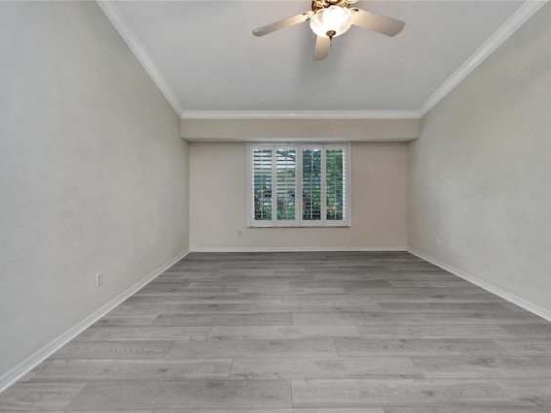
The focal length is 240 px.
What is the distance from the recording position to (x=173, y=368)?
149cm

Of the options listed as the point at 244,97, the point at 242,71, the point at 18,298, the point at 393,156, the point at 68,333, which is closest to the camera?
the point at 18,298

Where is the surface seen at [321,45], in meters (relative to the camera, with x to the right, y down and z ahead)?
(0.40, -1.40, 2.10)

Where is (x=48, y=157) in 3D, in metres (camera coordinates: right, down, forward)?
(-1.52, -0.33, 1.68)

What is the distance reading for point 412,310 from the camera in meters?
2.18

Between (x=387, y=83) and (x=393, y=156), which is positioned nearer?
(x=387, y=83)

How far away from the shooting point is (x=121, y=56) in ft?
8.19

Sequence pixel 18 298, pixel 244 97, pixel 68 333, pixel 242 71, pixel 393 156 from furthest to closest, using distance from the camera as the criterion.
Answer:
pixel 393 156, pixel 244 97, pixel 242 71, pixel 68 333, pixel 18 298

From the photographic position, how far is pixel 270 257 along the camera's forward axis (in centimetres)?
429

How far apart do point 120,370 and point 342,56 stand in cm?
349

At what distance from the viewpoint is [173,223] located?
156 inches

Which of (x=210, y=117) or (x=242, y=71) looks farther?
(x=210, y=117)

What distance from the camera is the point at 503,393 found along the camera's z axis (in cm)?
126

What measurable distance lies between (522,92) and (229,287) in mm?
3562

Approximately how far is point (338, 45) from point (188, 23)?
60.9 inches

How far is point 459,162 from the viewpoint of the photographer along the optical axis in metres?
3.18

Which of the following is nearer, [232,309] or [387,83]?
[232,309]

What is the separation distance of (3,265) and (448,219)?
4494 millimetres

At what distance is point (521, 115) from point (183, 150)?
15.0 feet

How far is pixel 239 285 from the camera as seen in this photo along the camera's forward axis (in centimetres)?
291

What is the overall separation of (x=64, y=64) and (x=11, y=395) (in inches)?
82.8

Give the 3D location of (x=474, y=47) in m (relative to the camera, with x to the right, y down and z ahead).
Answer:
(2.20, -1.76, 2.63)

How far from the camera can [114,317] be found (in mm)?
2142
